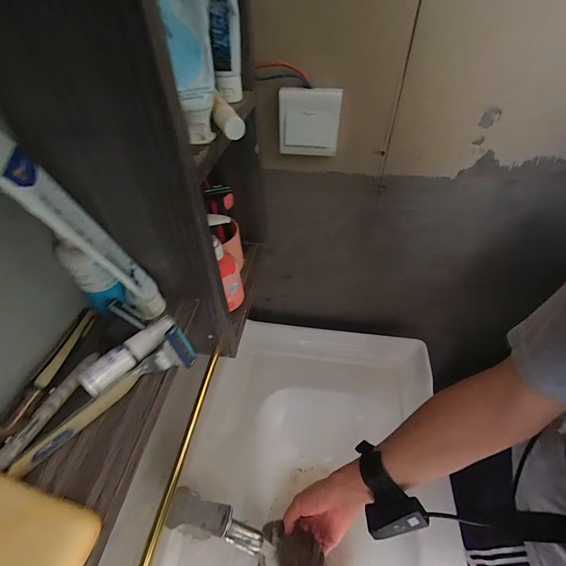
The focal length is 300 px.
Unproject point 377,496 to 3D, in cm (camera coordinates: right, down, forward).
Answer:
(12.1, 27.4, 38.2)

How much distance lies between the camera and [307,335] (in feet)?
2.399

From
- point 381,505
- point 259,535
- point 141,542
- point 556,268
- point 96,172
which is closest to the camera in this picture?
point 96,172

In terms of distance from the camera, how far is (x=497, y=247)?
573mm

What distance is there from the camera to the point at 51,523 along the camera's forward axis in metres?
0.162

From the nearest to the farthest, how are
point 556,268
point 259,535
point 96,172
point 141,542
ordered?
point 96,172
point 259,535
point 141,542
point 556,268

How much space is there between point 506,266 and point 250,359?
22.92 inches

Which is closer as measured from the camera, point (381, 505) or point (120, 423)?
point (120, 423)

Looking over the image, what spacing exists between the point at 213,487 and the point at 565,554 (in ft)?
1.714

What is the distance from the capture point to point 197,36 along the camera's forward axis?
20.6 centimetres

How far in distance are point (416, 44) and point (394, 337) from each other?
56.3 centimetres

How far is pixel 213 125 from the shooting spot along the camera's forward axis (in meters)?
0.254

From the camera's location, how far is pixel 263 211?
57.2 cm

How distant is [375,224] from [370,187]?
8.0 centimetres

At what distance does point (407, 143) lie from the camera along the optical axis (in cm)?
45.5

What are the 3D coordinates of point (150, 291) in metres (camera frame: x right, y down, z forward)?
(-0.118, 0.007, 0.267)

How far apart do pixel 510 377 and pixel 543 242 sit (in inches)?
14.53

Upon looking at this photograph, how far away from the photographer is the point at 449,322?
2.465 ft

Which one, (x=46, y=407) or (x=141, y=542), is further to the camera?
(x=141, y=542)

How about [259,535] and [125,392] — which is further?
[259,535]

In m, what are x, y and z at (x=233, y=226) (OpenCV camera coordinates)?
(-0.070, -0.079, 0.422)

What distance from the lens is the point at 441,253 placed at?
602 mm

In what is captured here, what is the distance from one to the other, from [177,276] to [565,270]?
74.5cm
